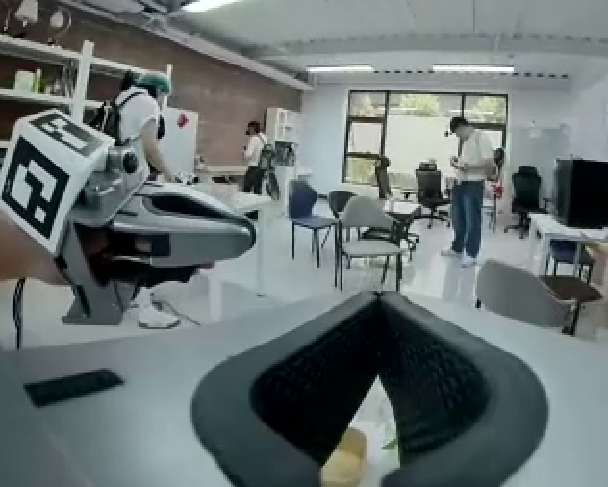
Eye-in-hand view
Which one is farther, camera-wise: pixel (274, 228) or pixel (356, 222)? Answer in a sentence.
Of pixel (274, 228) and pixel (356, 222), the camera is farther from pixel (274, 228).
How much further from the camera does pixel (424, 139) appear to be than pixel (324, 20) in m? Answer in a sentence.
Along the optical axis, pixel (424, 139) is offset behind pixel (324, 20) by 1.02 m.
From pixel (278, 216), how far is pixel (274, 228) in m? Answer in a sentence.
Taking depth into account, pixel (278, 216) and pixel (274, 228) are 0.62 m apart.
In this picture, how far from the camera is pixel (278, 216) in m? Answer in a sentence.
Seen from the camera, pixel (278, 216) lies at a depth of 4.84 m.
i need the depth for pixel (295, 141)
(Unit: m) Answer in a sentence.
The z-distance from the camera to pixel (295, 141) is 4.96 m.
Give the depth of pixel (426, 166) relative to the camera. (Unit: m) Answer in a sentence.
Looking through the camera, pixel (426, 166) is about 4.29 m away.
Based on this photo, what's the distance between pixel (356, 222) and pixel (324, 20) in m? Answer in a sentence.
Pixel (356, 222) and pixel (324, 20) are 2.77 m apart.
